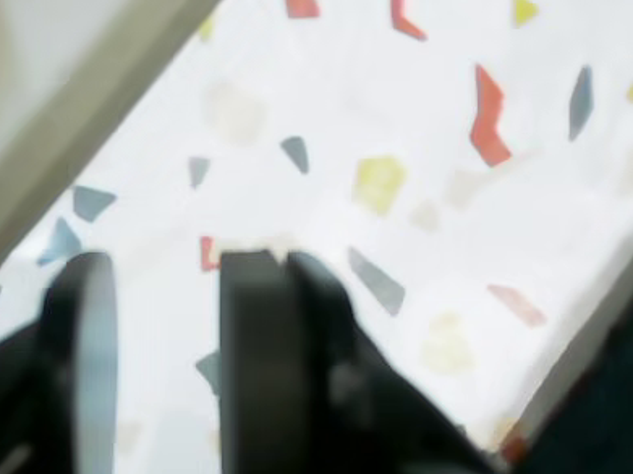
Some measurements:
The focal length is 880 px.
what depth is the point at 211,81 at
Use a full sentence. The point at 211,81 sits 0.174m from the camera.
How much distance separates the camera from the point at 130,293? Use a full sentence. The camera is separated from the point at 130,293 by 0.170m.
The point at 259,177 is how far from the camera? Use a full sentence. Looking through the camera, the point at 259,177 is about 0.180m away.
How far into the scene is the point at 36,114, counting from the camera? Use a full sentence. The distance between the lens and the point at 36,114 is 0.174m.
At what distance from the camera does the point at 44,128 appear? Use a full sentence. The estimated depth of the point at 44,128 from the camera is 0.174m.
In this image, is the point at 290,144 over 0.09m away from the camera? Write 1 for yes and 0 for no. 1
